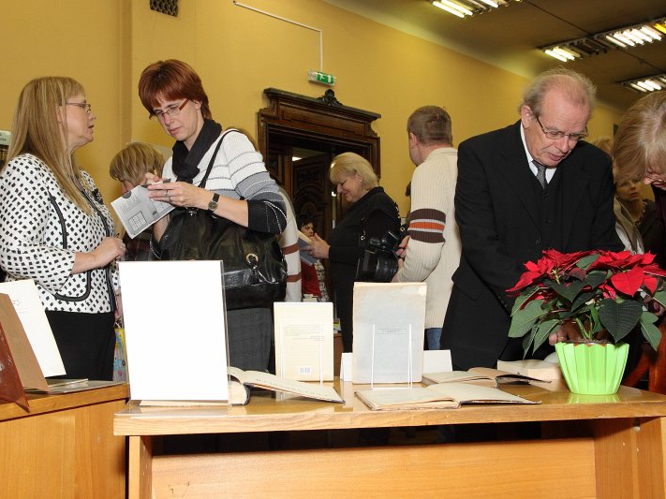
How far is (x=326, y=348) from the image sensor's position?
5.46 feet

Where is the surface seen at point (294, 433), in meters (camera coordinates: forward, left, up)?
(2.26, 0.12, -0.57)

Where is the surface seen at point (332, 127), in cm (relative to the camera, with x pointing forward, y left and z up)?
(629, 1, 106)

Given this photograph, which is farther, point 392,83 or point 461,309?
point 392,83

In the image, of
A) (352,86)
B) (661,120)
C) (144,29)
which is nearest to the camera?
(661,120)

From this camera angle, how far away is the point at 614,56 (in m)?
8.33

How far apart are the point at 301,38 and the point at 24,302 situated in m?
4.88

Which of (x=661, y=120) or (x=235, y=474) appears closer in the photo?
(x=235, y=474)

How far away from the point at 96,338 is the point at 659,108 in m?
1.71

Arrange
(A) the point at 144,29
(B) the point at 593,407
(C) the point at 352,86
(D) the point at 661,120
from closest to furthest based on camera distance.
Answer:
(B) the point at 593,407, (D) the point at 661,120, (A) the point at 144,29, (C) the point at 352,86

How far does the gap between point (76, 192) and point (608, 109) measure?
30.9 feet

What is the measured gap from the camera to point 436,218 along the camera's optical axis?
263 cm

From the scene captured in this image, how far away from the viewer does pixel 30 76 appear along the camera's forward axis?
443 centimetres

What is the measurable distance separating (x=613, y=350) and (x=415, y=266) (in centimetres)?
125

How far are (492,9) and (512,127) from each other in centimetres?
519

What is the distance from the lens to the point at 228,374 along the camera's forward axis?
1.35 meters

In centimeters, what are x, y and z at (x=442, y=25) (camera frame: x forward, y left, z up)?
(728, -110, 225)

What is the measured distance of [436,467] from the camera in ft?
5.06

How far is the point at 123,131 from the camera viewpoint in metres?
4.79

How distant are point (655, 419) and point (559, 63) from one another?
25.8 feet

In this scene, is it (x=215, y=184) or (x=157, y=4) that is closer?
(x=215, y=184)

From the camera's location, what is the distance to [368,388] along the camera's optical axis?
5.05ft

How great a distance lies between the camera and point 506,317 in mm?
2042
